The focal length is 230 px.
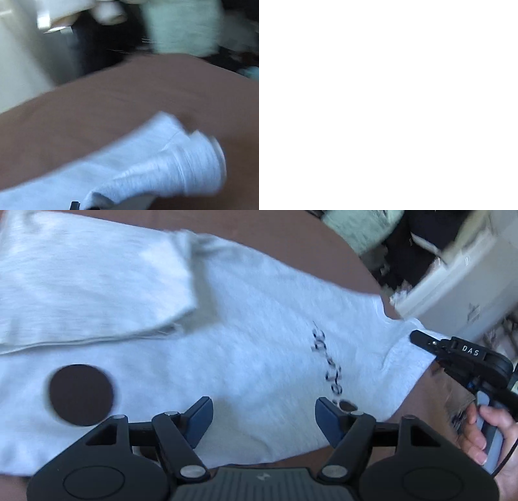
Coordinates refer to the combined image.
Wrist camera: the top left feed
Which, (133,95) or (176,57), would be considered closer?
(133,95)

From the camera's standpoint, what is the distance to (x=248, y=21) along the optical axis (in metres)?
1.427

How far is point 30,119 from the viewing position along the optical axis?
57.1 cm

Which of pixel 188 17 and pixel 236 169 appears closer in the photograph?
pixel 236 169

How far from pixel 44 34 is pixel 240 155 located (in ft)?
3.312

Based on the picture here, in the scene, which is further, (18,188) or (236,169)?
(18,188)

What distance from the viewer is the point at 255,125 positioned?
1.098ft

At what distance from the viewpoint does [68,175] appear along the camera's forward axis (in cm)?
31.9

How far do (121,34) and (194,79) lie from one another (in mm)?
648

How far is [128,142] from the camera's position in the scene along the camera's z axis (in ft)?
1.144

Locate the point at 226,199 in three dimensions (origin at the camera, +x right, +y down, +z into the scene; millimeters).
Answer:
(111, 95, 227)

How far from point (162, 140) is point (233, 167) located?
4.31 inches

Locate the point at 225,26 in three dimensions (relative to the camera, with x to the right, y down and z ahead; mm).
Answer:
(628, -524, 1372)

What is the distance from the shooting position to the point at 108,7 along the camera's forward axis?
91.6cm

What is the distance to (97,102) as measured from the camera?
1.793 feet

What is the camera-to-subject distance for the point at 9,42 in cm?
88.8

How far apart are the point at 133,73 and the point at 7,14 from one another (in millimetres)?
657
